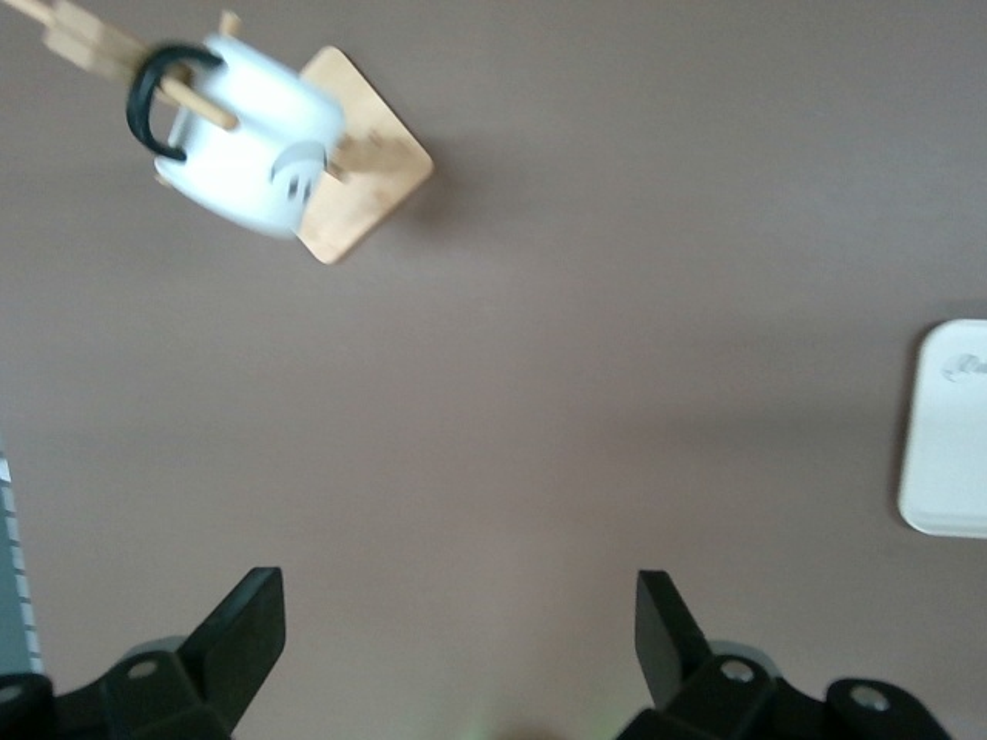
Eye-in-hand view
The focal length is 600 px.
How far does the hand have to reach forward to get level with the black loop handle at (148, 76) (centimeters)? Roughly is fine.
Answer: 17
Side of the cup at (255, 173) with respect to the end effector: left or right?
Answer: left
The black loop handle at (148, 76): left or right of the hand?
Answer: left
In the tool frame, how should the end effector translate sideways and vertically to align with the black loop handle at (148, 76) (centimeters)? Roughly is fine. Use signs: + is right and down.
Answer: -18, -21
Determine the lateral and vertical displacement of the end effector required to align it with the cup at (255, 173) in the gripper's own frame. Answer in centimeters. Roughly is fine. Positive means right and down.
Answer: -13, -16
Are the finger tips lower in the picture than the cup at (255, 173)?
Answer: yes
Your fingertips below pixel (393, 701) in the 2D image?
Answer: no
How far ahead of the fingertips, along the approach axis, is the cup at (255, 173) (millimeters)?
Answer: 197
